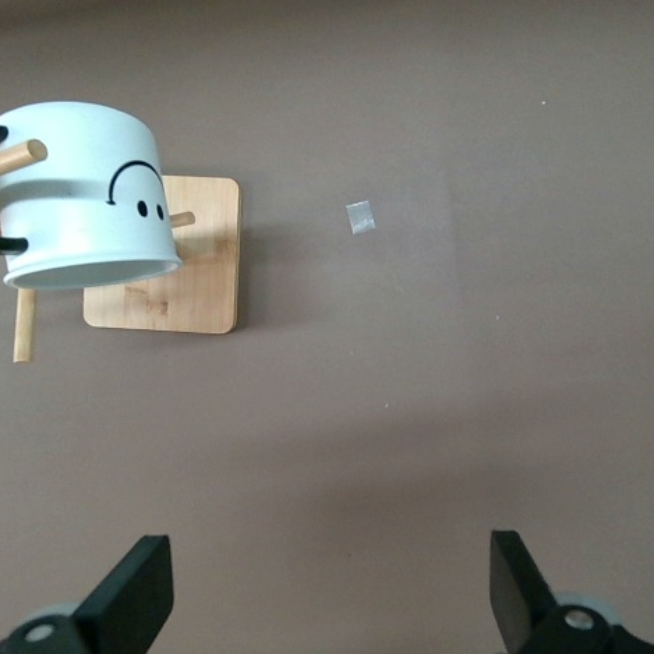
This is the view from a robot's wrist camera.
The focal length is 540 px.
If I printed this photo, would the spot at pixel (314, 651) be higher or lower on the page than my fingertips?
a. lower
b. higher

a.

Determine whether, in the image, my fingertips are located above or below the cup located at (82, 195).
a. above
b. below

b.

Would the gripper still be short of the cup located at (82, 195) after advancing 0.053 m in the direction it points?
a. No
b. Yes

b.

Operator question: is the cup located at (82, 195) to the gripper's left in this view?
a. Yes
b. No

a.

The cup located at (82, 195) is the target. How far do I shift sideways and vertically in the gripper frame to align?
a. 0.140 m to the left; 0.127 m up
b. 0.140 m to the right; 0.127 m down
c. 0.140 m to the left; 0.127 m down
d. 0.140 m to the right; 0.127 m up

a.

